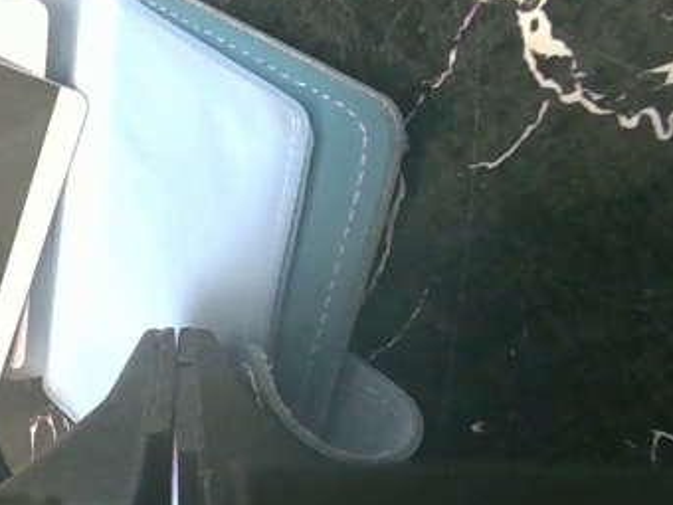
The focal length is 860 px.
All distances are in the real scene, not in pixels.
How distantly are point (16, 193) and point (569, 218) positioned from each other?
10.8cm

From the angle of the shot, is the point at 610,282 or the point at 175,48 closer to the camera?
the point at 610,282

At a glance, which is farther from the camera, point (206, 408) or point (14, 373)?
point (14, 373)

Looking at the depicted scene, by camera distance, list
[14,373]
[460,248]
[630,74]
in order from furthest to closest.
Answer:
1. [14,373]
2. [460,248]
3. [630,74]

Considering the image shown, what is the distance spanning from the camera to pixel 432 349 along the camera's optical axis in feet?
0.411

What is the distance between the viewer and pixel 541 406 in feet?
0.380

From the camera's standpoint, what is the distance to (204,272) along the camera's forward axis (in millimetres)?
146

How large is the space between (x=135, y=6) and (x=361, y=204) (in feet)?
0.193

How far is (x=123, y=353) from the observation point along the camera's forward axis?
0.171 m

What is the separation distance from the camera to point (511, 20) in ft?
0.346

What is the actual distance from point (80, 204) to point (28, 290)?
2.4cm

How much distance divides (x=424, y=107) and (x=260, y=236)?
0.109ft

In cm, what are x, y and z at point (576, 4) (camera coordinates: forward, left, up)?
(10.0, -2.6, 2.7)

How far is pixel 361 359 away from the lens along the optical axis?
0.135 m

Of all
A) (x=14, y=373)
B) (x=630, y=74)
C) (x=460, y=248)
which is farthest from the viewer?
(x=14, y=373)

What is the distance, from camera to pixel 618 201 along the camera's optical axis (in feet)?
0.336

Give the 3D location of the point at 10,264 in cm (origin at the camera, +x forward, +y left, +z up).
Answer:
(17.2, 6.8, -0.3)

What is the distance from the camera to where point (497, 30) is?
0.351 feet

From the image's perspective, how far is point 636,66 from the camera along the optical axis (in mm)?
97

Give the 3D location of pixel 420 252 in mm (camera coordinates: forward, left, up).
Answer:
(122, -11, 0)

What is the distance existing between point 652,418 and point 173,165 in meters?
0.083

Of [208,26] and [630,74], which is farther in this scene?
[208,26]
